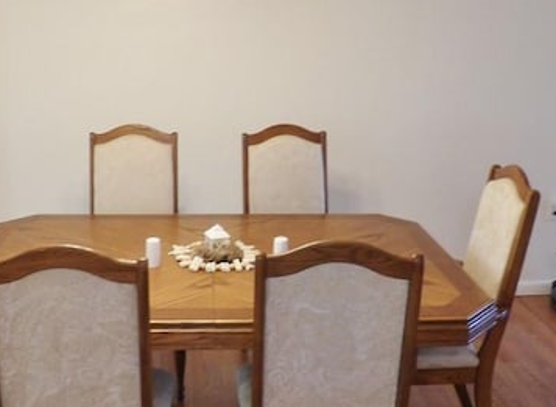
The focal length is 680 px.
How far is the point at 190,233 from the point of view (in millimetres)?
2590

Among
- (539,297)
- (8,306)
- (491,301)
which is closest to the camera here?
(8,306)

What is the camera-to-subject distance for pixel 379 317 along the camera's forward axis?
66.0 inches

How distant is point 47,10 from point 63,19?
0.09 meters

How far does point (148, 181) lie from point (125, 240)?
0.57m

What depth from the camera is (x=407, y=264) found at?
1.62 meters

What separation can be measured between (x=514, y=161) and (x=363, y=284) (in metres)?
2.45

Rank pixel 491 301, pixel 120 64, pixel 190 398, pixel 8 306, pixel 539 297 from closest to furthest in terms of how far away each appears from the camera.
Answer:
pixel 8 306, pixel 491 301, pixel 190 398, pixel 120 64, pixel 539 297

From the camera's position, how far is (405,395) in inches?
69.2

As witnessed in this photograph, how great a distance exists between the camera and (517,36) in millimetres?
3609

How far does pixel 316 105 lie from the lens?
3549 mm

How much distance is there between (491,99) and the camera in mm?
3676

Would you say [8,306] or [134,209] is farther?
[134,209]

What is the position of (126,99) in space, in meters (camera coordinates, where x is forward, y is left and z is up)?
(3.41, 0.77, 0.53)

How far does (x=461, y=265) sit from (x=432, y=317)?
668mm

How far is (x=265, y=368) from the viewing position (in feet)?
5.62

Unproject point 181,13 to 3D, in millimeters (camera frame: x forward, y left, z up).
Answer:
(3342, 484, 953)

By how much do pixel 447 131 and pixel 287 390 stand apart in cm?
229

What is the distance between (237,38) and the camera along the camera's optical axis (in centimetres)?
340

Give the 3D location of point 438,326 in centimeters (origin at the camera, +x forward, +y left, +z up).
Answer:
(193, -44, -33)

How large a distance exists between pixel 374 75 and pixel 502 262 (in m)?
1.51

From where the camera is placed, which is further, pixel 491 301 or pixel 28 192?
pixel 28 192

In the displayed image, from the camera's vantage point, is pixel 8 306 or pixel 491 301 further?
pixel 491 301
